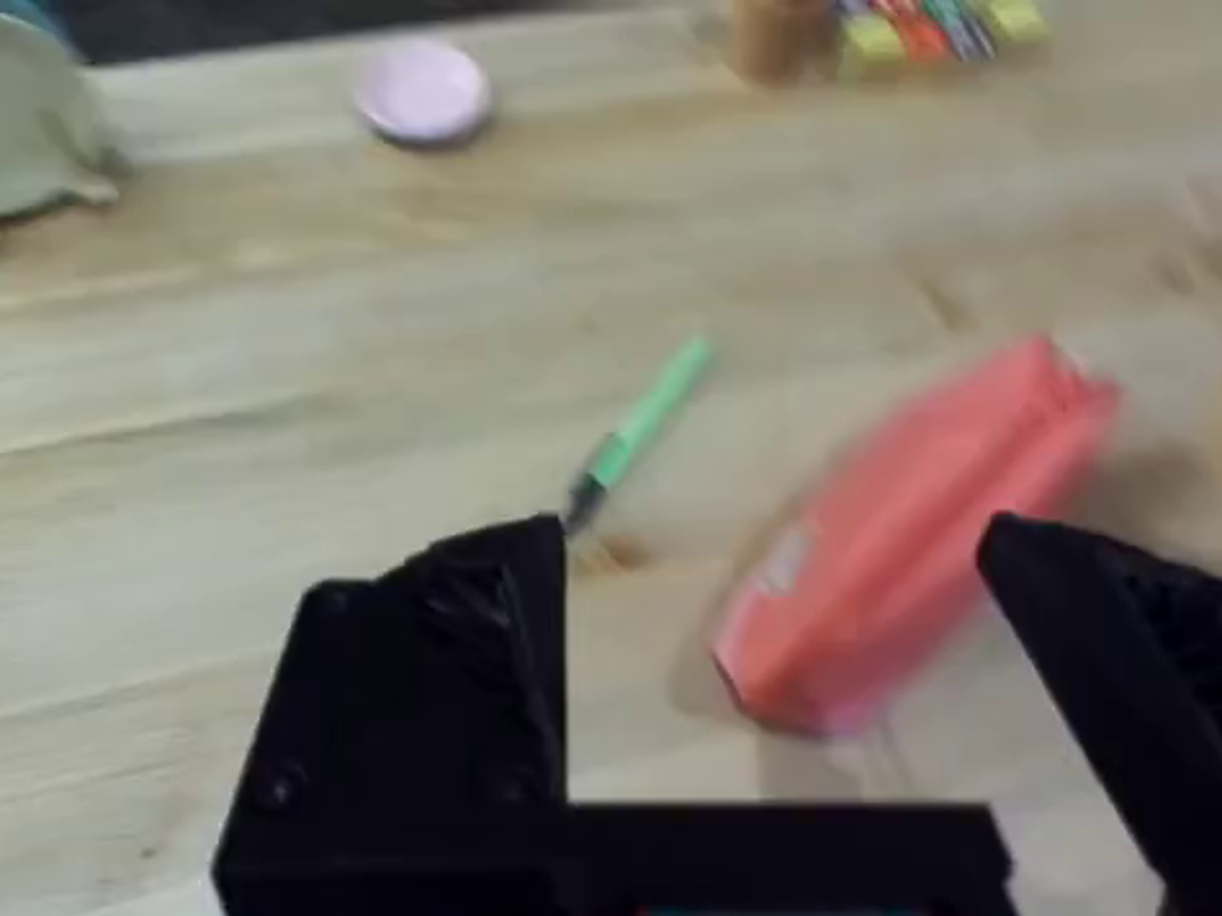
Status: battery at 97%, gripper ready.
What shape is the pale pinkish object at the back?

It is round.

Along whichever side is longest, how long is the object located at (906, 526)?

It's about 229 mm long.

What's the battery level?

It's at 97%.

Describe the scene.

A black gripper reaches over a light wooden table, with a reddish-pink pouch between its jaws and a green and black pen nearby. Farther back are a small pale round object, a brown object and some colourful items. The image is somewhat blurry.

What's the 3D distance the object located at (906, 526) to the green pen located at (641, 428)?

150 mm

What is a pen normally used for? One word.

Writing

